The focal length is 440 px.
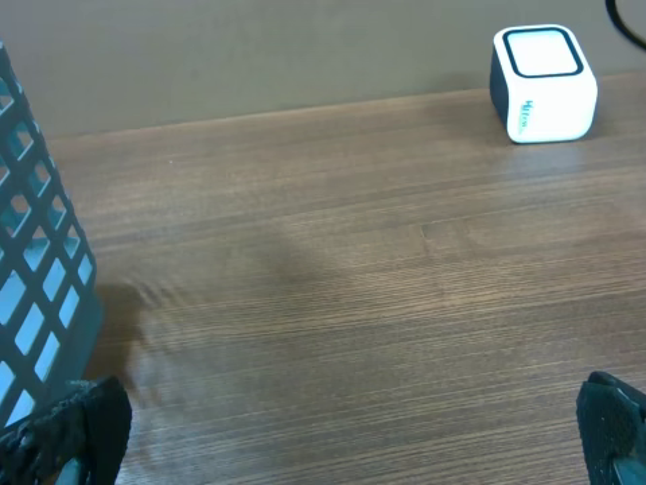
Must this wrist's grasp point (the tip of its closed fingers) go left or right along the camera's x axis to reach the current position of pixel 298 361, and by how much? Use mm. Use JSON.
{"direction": "left", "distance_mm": 22}

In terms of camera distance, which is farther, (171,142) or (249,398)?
(171,142)

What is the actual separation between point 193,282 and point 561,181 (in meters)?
0.34

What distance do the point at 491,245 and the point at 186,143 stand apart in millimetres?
384

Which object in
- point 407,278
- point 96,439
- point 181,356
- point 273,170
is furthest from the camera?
point 273,170

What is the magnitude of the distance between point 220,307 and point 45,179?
0.14m

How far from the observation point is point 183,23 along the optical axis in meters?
0.52

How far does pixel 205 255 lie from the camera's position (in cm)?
37.4

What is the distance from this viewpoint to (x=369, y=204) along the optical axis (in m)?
0.40

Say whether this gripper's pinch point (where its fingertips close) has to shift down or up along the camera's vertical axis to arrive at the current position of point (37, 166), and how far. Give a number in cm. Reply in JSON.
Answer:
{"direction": "up", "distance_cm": 7.9}

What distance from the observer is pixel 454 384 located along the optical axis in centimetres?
25.2

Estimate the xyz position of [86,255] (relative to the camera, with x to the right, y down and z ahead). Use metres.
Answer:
(-0.155, 0.008, 0.299)

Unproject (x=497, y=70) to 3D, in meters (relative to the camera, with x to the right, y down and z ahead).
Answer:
(0.195, -0.192, 0.473)

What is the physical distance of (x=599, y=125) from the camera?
464 millimetres

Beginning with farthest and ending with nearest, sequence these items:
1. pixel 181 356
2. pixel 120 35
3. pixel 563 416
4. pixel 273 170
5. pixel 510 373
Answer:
pixel 120 35 → pixel 273 170 → pixel 181 356 → pixel 510 373 → pixel 563 416

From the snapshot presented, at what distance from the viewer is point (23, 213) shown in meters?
0.24

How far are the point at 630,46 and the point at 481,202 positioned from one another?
1.269 ft

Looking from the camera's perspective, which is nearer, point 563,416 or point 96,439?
point 96,439

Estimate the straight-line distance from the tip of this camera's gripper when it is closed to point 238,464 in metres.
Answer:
0.17

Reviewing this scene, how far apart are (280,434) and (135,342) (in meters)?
0.13

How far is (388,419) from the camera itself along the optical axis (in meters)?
0.24

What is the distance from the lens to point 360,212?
15.56 inches

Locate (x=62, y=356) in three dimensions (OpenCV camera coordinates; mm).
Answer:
(-148, 65, 258)

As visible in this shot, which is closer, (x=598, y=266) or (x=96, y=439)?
(x=96, y=439)

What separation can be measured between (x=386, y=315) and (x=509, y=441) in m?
0.11

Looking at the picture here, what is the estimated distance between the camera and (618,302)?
280 millimetres

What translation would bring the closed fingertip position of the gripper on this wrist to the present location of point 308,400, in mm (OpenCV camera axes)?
(-14, 59, 163)
